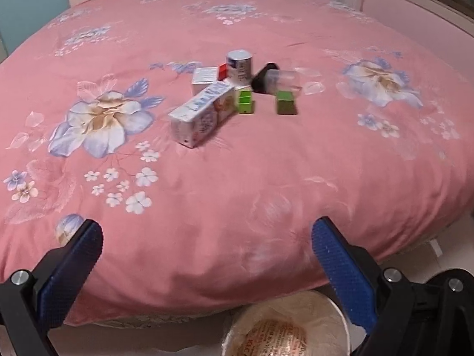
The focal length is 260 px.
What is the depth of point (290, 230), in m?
0.288
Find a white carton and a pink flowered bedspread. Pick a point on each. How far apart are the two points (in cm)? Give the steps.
White carton: pixel (195, 120), depth ≈ 35.3 cm
Pink flowered bedspread: pixel (389, 147), depth ≈ 33.6 cm
Gap across the image ≈ 30.1 cm
Depth gap = 35.3 - 33.6 = 1.7 cm
Total distance = √(gap across the image² + depth gap²) = √(30.1² + 1.7²) = 30.1 cm
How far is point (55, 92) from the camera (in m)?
0.548
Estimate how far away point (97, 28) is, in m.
0.982
